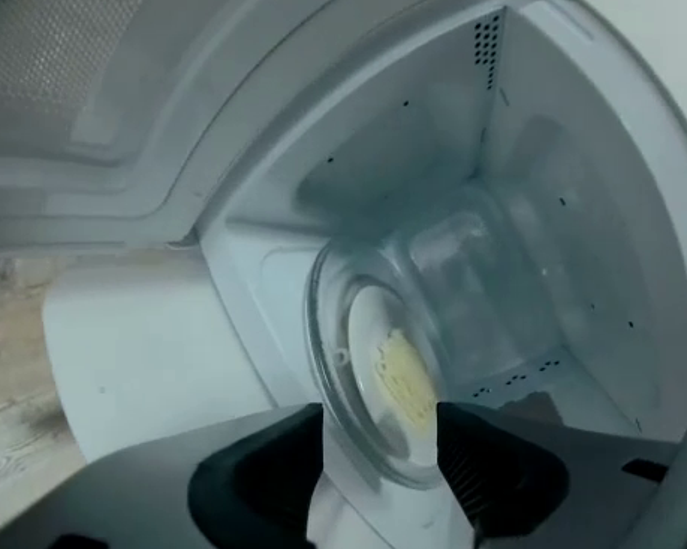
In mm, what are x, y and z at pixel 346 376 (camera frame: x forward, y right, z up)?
(129, 1, -62)

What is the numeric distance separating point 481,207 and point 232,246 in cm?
29.4

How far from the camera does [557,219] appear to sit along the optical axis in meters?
0.156

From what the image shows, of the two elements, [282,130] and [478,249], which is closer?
[282,130]

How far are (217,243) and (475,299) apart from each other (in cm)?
30.7

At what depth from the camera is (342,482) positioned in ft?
0.337

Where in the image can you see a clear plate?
(367, 340)

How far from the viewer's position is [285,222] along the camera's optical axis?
16.4cm

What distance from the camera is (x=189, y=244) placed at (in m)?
0.137

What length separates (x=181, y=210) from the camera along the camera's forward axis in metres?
0.111

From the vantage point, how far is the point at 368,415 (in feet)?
0.402

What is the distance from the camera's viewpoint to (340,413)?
112mm

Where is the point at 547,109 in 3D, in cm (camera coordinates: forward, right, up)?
(9.8, 13.0, 11.8)

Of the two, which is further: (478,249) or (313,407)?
(478,249)

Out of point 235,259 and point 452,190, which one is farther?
point 452,190

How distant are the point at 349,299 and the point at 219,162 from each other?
124mm

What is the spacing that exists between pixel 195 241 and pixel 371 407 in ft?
0.511

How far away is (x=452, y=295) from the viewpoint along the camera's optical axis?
0.302 m
